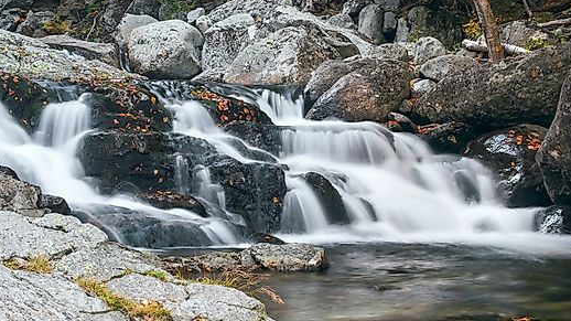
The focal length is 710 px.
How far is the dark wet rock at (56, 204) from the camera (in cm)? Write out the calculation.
Endpoints: (36, 202), (71, 209)
Actual span ≈ 41.0 cm
Span in the image = √((71 − 36)² + (209 − 202)²) = 36 px
Depth = focal length × actual span ÷ span in the image = 710 × 41.0 ÷ 36 = 808.6 cm
